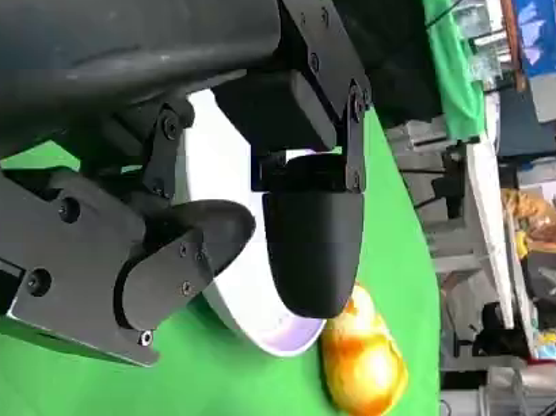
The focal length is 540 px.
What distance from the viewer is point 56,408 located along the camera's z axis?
7.45 inches

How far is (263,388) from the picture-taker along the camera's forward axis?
31.9 cm

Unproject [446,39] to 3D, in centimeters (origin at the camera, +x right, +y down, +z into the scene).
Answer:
(30.3, -30.3, 94.4)

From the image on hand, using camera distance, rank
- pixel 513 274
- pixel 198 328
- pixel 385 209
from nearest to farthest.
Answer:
pixel 198 328
pixel 385 209
pixel 513 274

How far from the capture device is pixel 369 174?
0.61 meters

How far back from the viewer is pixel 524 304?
2459 millimetres

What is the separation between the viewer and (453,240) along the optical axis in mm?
1372

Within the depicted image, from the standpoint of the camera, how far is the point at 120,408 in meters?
0.22

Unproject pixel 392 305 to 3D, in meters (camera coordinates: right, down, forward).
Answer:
(0.127, 0.108, 0.591)

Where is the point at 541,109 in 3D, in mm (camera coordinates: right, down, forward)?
(661, -250, 1314)

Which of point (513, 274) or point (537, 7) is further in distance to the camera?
point (513, 274)

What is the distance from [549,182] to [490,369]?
8.489ft

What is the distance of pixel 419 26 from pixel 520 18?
22.5 cm

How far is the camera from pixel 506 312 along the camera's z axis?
1432 mm

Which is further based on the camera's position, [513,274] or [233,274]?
[513,274]

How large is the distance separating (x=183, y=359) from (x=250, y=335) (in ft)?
0.12

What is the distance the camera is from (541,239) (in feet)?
8.75

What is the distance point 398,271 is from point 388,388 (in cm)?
25.7

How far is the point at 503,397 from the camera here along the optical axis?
8.138 feet

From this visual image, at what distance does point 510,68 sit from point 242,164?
0.93 meters

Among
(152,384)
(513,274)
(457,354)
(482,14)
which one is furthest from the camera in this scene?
(457,354)

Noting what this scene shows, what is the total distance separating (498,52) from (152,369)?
1.02 meters

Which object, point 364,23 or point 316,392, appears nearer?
point 316,392
